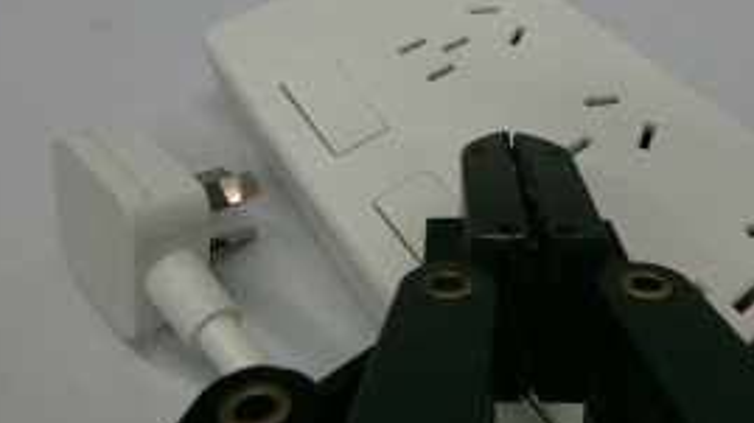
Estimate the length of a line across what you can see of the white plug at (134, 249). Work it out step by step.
Actual size ≈ 3.5 cm
Opposite edges: (65, 252), (230, 247)
Size in pixels = √((230 - 65)² + (252 - 247)²) = 165 px
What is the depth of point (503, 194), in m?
0.086
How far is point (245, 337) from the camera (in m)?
0.108
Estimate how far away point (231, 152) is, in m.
0.166
